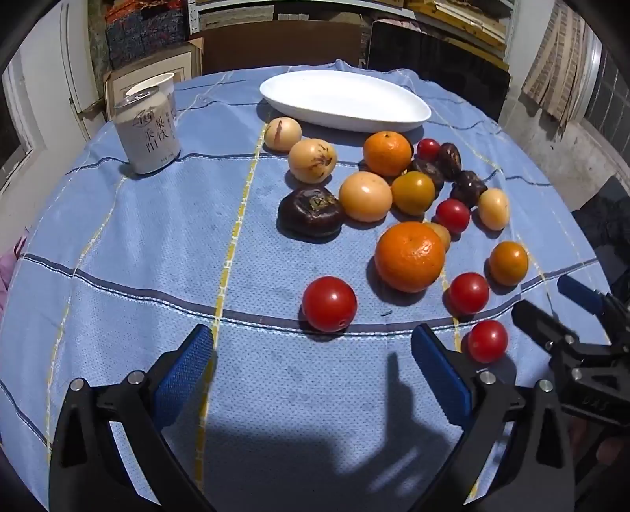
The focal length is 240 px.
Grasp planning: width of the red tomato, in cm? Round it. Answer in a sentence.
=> From the image, the width of the red tomato is estimated at 3 cm.
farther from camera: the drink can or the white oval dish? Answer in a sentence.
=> For the drink can versus the white oval dish, the deeper object is the white oval dish.
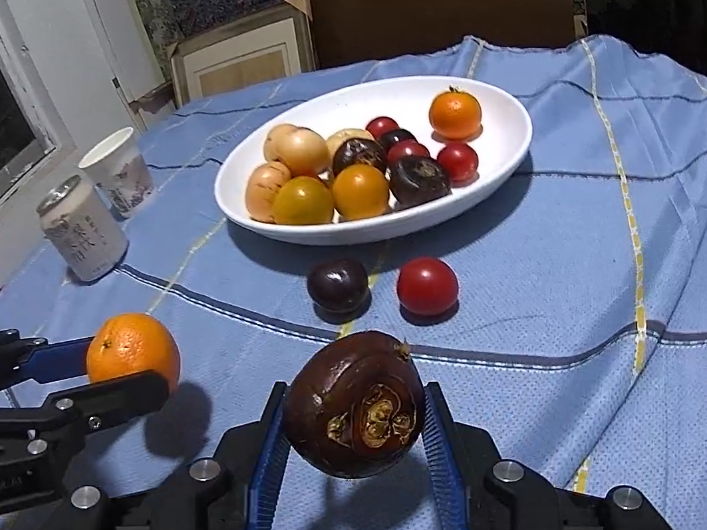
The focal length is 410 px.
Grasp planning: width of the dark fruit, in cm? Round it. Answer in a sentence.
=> From the image, the width of the dark fruit is estimated at 4 cm.
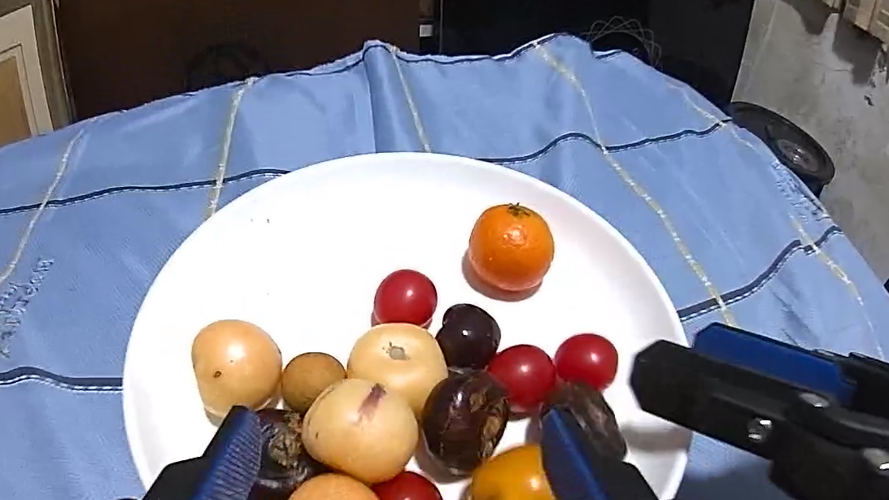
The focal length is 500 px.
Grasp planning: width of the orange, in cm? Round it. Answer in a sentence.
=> From the image, the width of the orange is estimated at 4 cm.
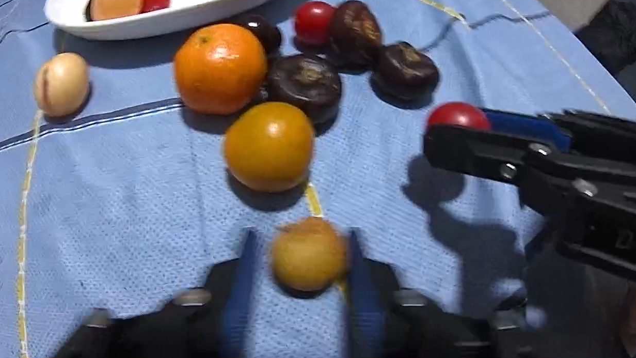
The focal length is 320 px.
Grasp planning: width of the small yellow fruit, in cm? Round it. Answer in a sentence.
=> From the image, the width of the small yellow fruit is estimated at 3 cm.
